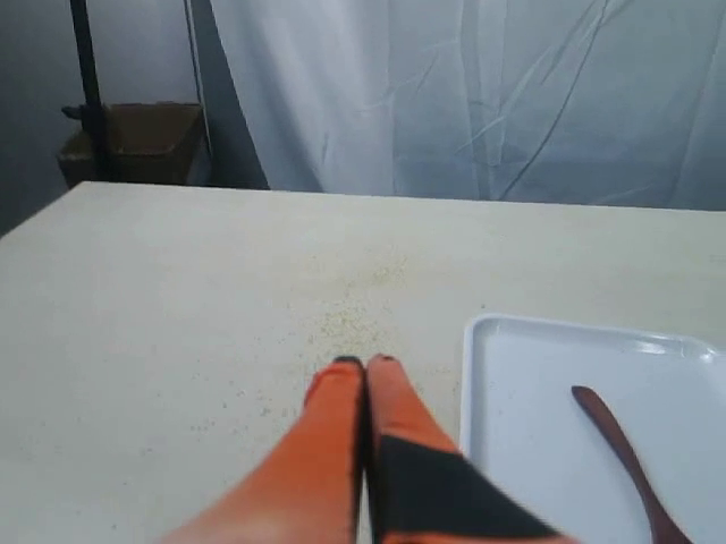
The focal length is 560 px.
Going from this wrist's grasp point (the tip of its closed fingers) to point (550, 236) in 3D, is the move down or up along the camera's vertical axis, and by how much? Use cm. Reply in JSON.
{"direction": "up", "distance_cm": 4.3}

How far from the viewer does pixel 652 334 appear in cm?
44.0

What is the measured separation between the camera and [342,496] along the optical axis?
6.8 centimetres

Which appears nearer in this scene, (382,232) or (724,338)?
(724,338)

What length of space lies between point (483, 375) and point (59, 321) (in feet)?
1.139

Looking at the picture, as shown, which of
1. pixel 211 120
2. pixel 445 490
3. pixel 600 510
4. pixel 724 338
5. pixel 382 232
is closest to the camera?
pixel 445 490

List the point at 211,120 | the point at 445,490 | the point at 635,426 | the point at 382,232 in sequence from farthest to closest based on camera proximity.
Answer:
the point at 211,120 → the point at 382,232 → the point at 635,426 → the point at 445,490

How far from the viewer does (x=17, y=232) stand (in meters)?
0.604

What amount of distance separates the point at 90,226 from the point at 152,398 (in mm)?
301

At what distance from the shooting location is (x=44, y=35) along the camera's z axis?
0.906 metres

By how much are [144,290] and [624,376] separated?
1.331 ft

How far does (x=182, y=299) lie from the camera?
497 millimetres

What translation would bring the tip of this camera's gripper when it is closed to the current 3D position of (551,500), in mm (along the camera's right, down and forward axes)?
(108, 114, 204)

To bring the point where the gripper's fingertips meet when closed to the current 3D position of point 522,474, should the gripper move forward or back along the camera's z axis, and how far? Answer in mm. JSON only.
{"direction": "forward", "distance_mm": 219}

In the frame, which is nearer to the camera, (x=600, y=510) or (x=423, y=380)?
(x=600, y=510)

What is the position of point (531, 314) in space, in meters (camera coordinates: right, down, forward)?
(0.146, 0.058, 0.479)

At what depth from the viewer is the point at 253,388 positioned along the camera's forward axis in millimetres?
402

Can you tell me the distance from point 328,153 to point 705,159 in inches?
20.35

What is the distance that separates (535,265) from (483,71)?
314 millimetres

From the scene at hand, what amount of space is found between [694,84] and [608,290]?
37.6 centimetres

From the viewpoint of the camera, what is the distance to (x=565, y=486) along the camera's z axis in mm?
332

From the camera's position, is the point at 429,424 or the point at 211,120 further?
the point at 211,120

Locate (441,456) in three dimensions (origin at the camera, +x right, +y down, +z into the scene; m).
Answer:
(0.011, 0.029, 0.079)

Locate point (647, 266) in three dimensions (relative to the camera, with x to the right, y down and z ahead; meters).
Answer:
(0.278, 0.020, 0.548)

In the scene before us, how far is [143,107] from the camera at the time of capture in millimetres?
935

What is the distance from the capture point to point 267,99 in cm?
80.1

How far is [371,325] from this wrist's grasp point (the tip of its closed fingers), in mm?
348
